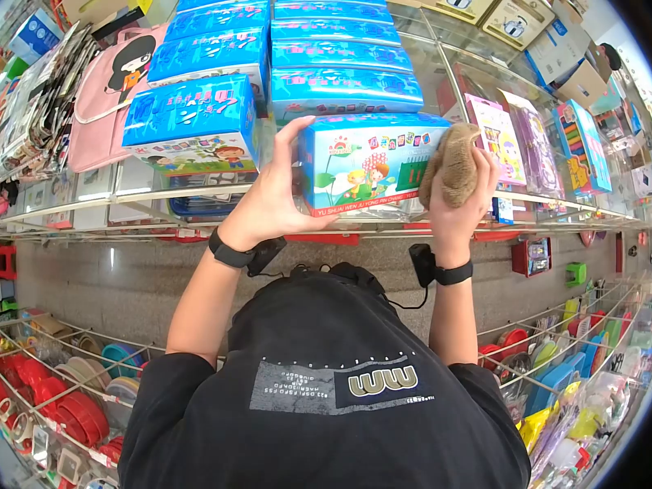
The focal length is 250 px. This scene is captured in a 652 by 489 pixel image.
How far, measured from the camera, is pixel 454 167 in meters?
0.258

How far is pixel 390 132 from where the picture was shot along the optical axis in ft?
0.836

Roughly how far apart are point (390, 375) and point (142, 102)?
1.369 ft

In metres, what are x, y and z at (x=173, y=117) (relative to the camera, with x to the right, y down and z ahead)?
(-0.169, -0.143, 0.218)

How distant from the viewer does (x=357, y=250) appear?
1.574 meters

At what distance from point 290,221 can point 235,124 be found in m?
0.126

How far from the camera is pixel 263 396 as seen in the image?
18.4cm

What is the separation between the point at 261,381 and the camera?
0.199 metres

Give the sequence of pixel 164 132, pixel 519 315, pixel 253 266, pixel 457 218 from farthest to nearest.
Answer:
pixel 519 315 > pixel 253 266 > pixel 457 218 > pixel 164 132

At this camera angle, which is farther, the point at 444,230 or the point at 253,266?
the point at 253,266

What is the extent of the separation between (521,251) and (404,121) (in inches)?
82.60

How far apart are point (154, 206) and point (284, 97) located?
24.17 inches

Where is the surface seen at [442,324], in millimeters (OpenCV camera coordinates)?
(180, 123, 344)

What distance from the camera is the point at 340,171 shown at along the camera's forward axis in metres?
0.263

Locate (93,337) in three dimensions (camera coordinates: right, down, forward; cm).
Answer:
(-169.6, 72.3, 116.3)

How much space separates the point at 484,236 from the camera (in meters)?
1.581

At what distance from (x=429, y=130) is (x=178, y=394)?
0.451 metres

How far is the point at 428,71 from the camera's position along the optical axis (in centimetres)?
78.3

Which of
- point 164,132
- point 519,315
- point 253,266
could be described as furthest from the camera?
point 519,315

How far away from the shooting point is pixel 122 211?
63.6cm

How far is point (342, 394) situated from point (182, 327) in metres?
0.248

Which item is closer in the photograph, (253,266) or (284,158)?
(284,158)

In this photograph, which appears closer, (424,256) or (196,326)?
(196,326)
